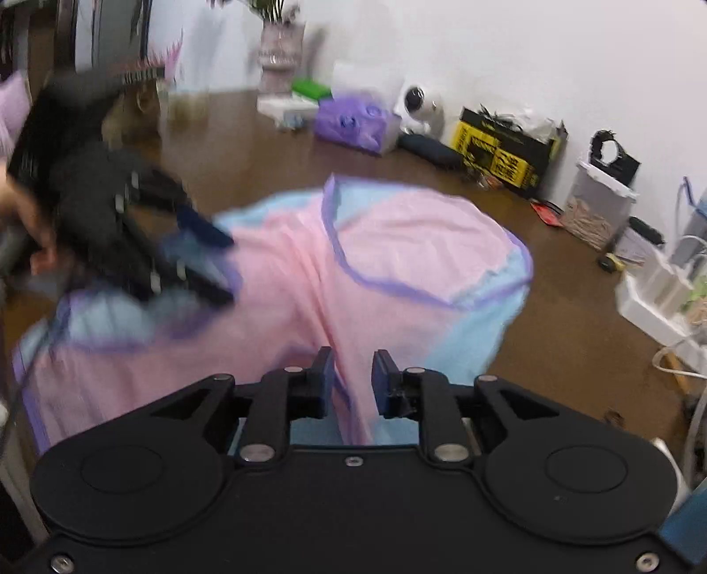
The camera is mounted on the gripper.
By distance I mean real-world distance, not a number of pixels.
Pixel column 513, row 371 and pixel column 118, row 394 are 9.2 inches apart.
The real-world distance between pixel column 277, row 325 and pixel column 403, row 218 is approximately 6.1 inches.
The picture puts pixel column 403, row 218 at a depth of 11.2 inches.
